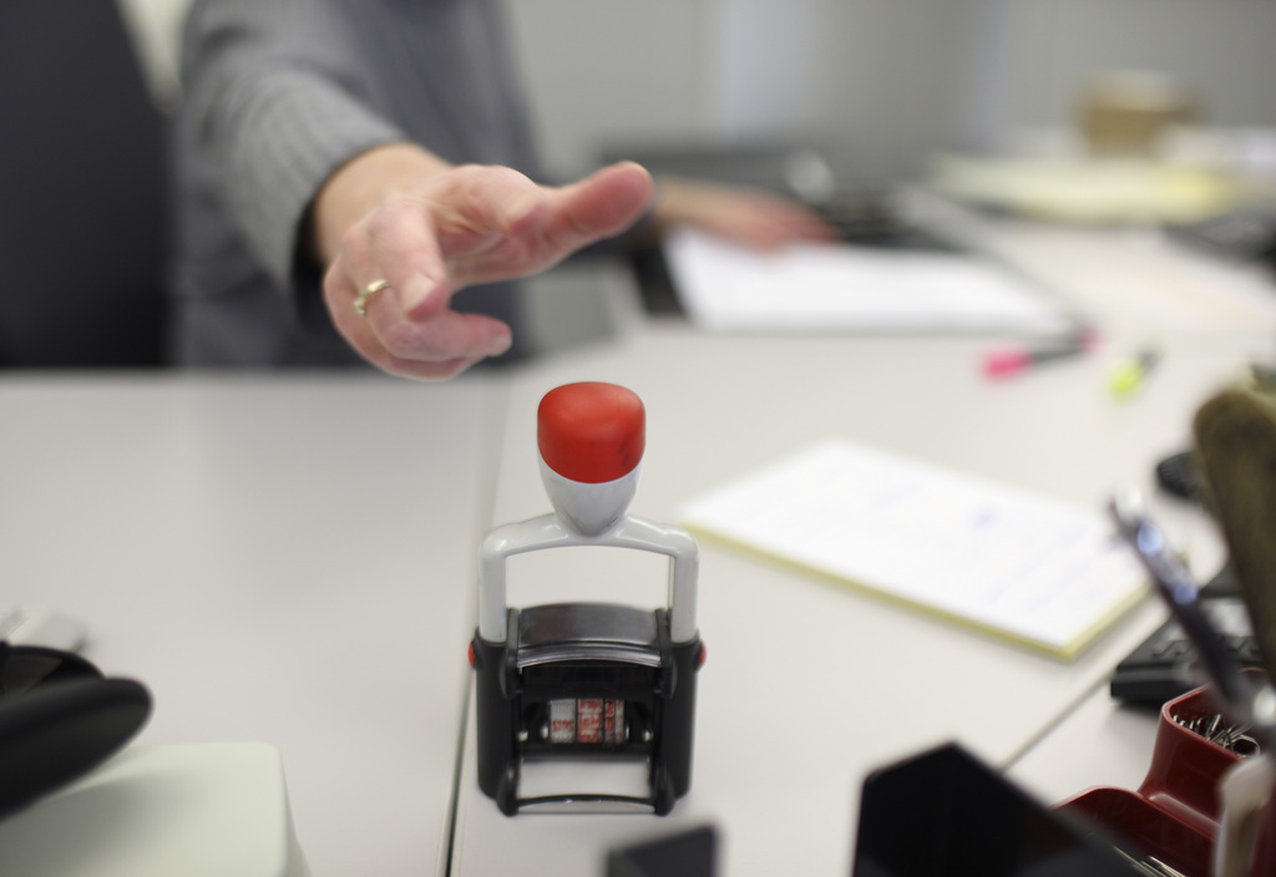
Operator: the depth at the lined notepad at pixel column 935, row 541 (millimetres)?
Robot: 642 mm
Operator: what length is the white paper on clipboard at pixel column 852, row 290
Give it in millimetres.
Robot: 297 mm
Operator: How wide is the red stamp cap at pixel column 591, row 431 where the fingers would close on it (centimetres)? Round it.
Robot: 4 cm
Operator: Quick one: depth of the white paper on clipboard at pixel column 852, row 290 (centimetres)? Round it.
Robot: 103 cm
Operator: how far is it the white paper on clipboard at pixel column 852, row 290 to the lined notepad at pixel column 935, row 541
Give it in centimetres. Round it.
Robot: 42 cm
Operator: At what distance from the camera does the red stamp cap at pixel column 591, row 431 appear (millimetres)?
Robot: 447 mm
